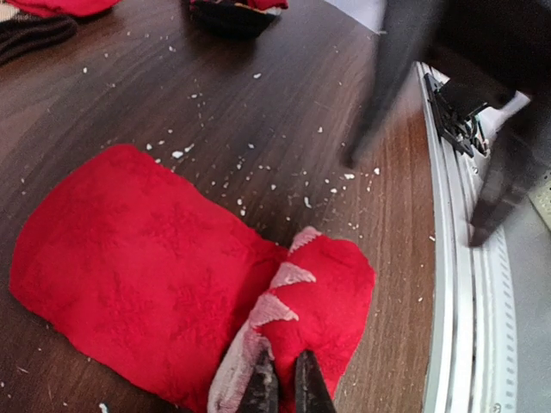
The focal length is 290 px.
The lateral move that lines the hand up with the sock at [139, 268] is 5.4 centimeters to the left.
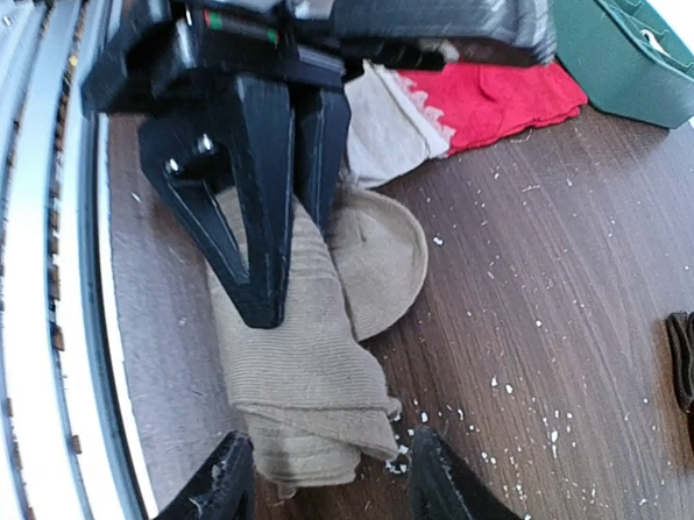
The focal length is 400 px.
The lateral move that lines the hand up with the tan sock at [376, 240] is 1.9 centimeters to the right.
